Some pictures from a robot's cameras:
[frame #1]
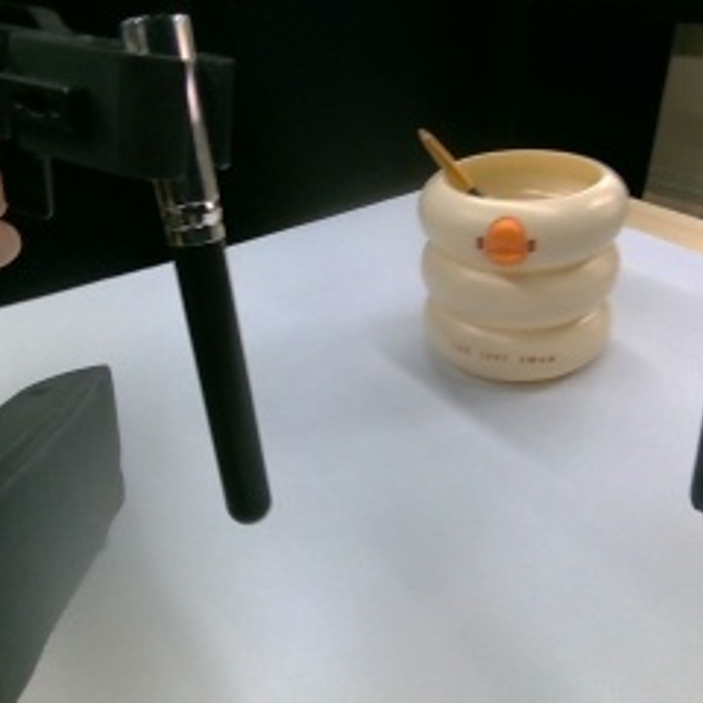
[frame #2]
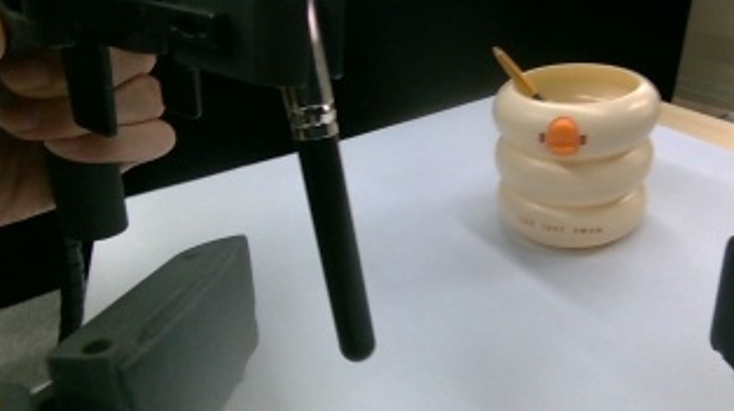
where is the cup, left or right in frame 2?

right

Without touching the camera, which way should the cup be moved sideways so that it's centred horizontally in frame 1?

left

